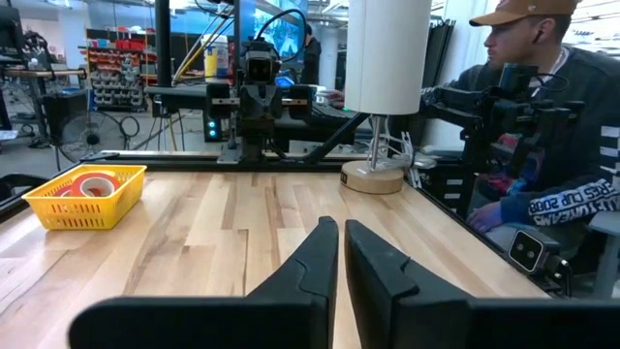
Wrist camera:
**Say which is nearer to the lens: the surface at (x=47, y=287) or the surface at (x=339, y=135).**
surface at (x=47, y=287)

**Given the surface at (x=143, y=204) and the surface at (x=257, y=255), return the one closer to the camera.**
surface at (x=257, y=255)

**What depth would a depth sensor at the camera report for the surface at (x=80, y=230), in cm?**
42.7

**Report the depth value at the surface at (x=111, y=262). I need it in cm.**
37.2

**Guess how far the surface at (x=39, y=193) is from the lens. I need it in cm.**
42.6

